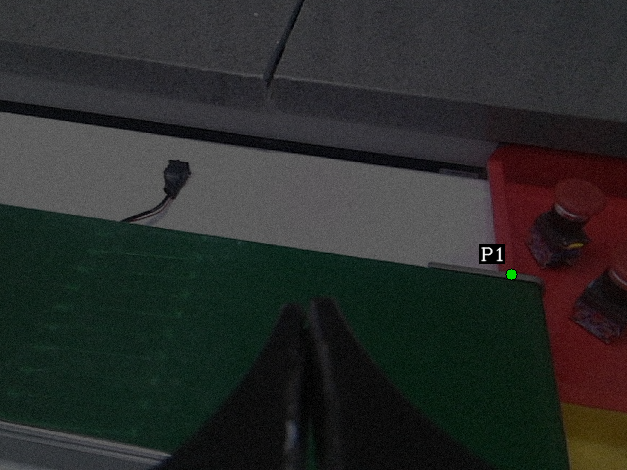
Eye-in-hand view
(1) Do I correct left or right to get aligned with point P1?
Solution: Right.
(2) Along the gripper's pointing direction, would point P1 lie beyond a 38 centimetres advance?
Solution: No.
